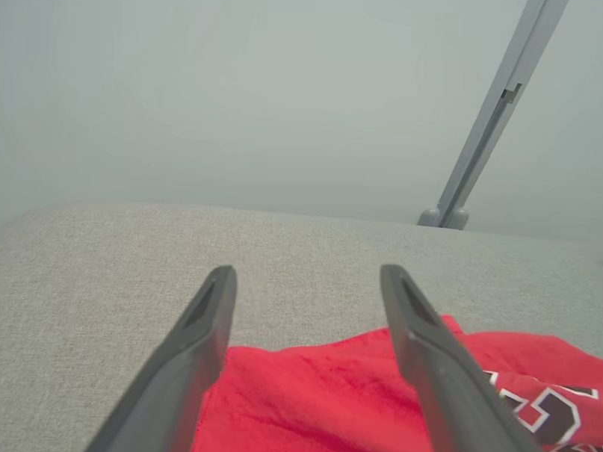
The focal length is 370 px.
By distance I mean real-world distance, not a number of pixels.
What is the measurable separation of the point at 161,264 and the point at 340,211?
47.1 centimetres

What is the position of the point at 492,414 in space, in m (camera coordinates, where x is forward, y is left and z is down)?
(0.060, -0.032, 0.031)

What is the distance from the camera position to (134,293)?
0.299 m

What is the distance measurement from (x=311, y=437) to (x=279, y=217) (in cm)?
26.0

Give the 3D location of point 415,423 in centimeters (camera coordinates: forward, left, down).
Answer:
(22.1, -6.9, 12.0)

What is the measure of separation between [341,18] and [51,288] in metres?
0.510

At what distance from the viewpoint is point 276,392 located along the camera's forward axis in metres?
0.216

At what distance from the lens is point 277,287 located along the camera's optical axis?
1.059 feet

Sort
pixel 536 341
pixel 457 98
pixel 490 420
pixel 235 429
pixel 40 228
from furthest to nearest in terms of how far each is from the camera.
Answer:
1. pixel 457 98
2. pixel 40 228
3. pixel 536 341
4. pixel 235 429
5. pixel 490 420

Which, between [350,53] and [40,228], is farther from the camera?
[350,53]

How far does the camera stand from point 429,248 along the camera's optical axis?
0.417 m

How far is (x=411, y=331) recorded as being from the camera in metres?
0.078

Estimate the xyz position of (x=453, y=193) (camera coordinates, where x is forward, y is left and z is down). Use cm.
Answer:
(75.7, -31.4, -6.6)

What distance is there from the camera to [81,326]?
26.9 cm

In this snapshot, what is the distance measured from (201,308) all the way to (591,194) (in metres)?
0.950

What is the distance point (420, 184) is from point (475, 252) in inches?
13.00

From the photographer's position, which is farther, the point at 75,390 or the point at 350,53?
the point at 350,53

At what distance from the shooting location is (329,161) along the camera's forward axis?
0.686 m

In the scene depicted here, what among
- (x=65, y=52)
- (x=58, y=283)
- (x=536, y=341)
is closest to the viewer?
(x=536, y=341)

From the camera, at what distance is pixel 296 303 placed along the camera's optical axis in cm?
30.9

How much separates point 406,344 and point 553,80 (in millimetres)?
749

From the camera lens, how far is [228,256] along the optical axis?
352 millimetres

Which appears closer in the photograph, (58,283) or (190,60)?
(58,283)
